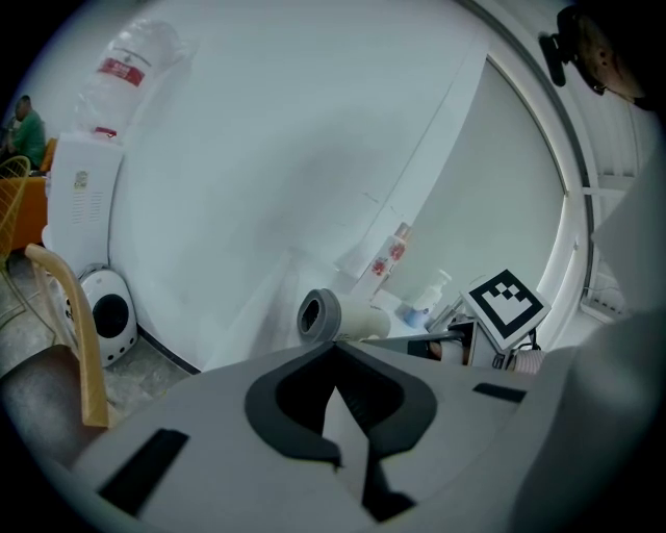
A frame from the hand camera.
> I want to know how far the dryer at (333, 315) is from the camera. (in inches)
5.8
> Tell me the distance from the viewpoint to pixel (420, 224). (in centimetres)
53.9
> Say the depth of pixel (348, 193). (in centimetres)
35.6
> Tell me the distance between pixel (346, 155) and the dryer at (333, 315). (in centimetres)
36.5
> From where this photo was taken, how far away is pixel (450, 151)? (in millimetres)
325
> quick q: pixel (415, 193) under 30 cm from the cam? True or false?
False.
